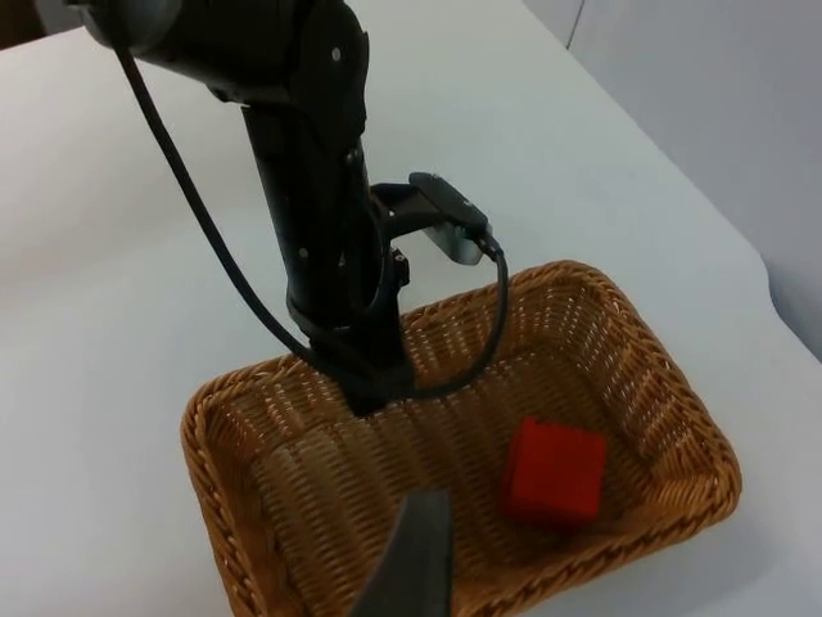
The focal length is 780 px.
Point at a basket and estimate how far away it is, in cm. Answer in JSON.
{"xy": [301, 482], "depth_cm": 49.0}
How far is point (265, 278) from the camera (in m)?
0.58
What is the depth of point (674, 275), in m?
0.62
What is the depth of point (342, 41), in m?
0.33
